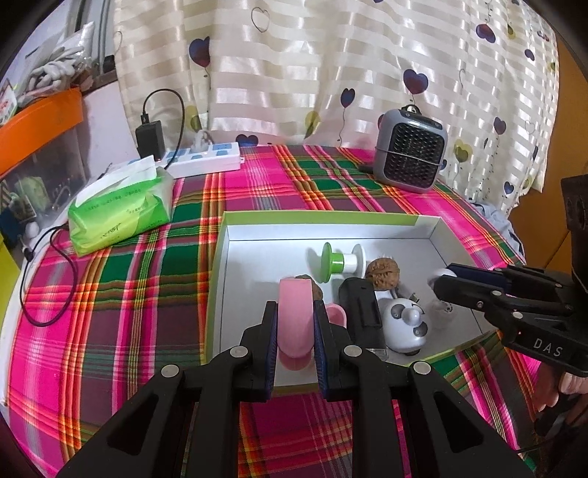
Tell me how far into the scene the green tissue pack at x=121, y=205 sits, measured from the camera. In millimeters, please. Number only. 193
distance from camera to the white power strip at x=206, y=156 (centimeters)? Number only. 31.4
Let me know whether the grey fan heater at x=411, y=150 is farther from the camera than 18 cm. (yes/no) yes
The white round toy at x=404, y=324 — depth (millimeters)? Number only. 143
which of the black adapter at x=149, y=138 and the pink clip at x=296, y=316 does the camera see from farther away black adapter
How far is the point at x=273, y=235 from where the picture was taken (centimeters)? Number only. 21.4
